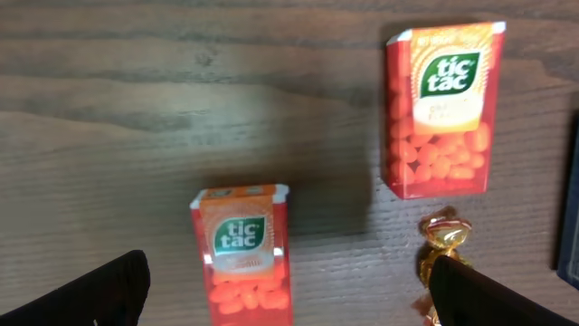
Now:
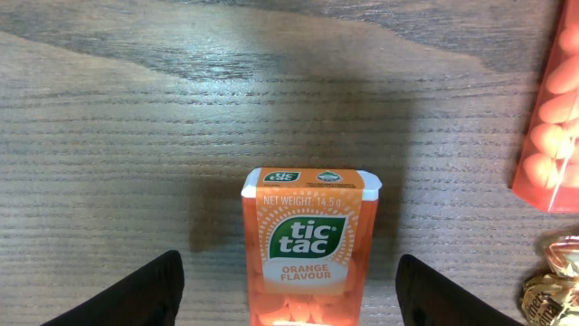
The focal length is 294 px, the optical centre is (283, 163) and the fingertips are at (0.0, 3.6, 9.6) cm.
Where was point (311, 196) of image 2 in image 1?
[237, 203]
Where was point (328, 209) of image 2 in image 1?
[251, 212]
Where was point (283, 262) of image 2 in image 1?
[225, 255]
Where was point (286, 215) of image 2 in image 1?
[223, 219]
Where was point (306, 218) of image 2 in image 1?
[237, 220]
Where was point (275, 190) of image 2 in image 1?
[212, 202]
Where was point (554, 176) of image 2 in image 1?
[407, 175]
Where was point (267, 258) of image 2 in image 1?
[214, 253]
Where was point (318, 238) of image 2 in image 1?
[248, 234]
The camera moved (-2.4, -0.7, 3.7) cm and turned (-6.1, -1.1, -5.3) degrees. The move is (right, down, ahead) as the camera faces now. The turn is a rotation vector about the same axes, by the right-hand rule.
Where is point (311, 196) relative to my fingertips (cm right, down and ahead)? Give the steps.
Same point in image 1: (237, 203)
Lens distortion: small
Without the rotation = (237, 203) rotated by (6.1, 1.1, 5.3) degrees = (241, 167)
Shift in x = 241 - 311 = -70 px
Pixels from centre = 241 - 283 = -42 px
Depth = (focal length × move right - pixels from centre × move ahead) / shift = (294 × (-2.4) - (-42) × 3.7) / (-70) = (-705.6 - (-155.4)) / (-70) = -550.2 / (-70) = 7.9 cm
Right of the camera = (x - centre x) × depth / focal length = (311 - 283) × 7.9 / 294 = 0.8 cm
Down from the camera = (y - centre y) × depth / focal length = (196 - 163) × 7.9 / 294 = 0.9 cm
Offset = (right, down, depth) - fingertips = (0.8, 0.9, 7.9) - (0.0, 3.6, 9.6) = (0.8, -2.7, -1.7) cm
Between the fingers? no
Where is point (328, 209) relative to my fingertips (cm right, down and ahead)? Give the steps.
Same point in image 1: (251, 212)
Lens distortion: small
Without the rotation = (251, 212) rotated by (6.1, 1.1, 5.3) degrees = (254, 177)
Shift in x = 254 - 328 = -74 px
Pixels from centre = 254 - 283 = -29 px
Depth = (focal length × move right - pixels from centre × move ahead) / shift = (294 × (-2.4) - (-29) × 3.7) / (-74) = (-705.6 - (-107.3)) / (-74) = -598.3 / (-74) = 8.1 cm
Right of the camera = (x - centre x) × depth / focal length = (328 - 283) × 8.1 / 294 = 1.2 cm
Down from the camera = (y - centre y) × depth / focal length = (209 - 163) × 8.1 / 294 = 1.3 cm
Offset = (right, down, depth) - fingertips = (1.2, 1.3, 8.1) - (0.0, 3.6, 9.6) = (1.2, -2.3, -1.5) cm
Between the fingers? no
